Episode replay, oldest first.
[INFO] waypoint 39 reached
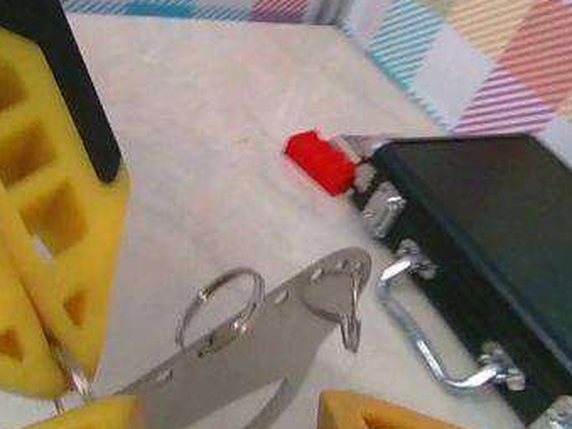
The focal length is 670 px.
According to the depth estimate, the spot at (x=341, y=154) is 58.3 centimetres from the camera.
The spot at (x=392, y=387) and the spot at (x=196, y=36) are 44.2 centimetres apart.
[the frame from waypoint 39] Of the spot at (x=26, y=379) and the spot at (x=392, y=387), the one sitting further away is the spot at (x=392, y=387).
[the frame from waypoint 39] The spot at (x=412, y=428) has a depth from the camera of 8.0 centimetres.
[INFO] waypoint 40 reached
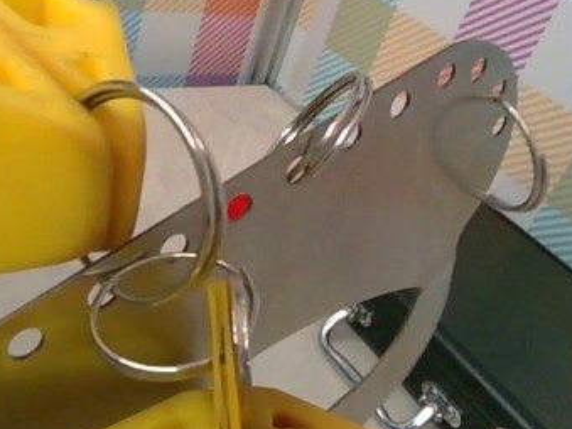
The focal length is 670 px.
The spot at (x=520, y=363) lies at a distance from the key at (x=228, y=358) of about 43.2 centimetres.
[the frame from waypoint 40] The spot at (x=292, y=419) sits 8.3 centimetres from the camera.
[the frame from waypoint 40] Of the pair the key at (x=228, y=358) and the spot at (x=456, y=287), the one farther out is the spot at (x=456, y=287).
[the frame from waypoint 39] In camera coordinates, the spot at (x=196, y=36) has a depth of 71.2 centimetres.
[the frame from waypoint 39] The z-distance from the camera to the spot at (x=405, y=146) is 54.5 centimetres.
